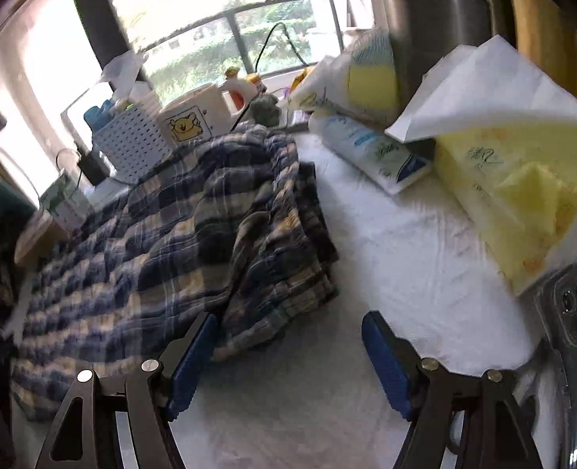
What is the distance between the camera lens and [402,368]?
0.067m

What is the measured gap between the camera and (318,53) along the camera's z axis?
154.7 centimetres

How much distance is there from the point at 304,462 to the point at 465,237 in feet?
0.528

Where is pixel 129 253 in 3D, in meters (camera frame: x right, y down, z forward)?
(-0.133, 0.014, 0.171)

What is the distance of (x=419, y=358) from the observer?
71mm

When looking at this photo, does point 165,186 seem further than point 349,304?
Yes

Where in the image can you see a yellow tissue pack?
[521, 188]

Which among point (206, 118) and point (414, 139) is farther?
point (206, 118)

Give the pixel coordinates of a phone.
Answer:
(576,311)

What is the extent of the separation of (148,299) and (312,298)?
10.0 centimetres

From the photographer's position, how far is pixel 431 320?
0.106m

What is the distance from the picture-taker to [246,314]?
0.363ft

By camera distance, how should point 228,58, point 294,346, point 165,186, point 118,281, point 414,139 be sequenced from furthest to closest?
point 228,58 > point 165,186 > point 118,281 > point 294,346 > point 414,139

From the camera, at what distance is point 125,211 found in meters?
0.209

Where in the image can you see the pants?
[154, 251]

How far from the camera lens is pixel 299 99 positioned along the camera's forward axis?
19.3cm

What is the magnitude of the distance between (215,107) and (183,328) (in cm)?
28.8

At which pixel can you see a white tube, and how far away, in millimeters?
[375, 153], 176 millimeters

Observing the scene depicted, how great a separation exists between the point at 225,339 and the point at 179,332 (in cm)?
2.6

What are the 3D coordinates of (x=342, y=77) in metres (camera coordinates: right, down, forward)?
(0.041, -0.123, 0.157)

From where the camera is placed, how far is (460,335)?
95mm
